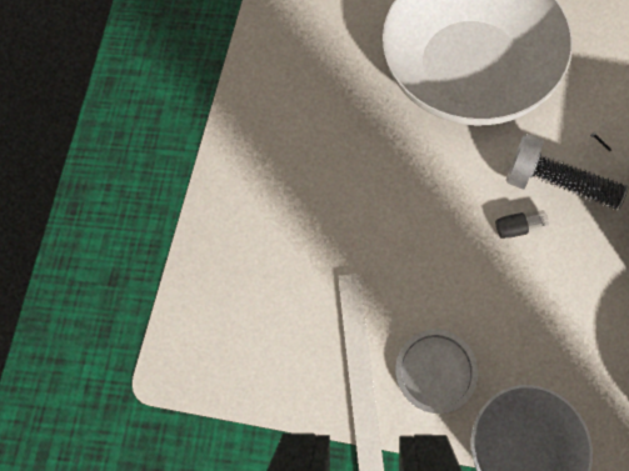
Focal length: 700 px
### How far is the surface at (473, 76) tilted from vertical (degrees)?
Around 90 deg

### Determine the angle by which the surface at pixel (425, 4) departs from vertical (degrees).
Around 47 deg

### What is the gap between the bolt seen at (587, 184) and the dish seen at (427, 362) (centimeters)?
Around 11 cm

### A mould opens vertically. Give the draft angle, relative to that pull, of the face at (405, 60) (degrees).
Around 55 deg

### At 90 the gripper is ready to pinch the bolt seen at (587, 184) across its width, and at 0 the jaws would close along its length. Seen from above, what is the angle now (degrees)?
Around 24 deg

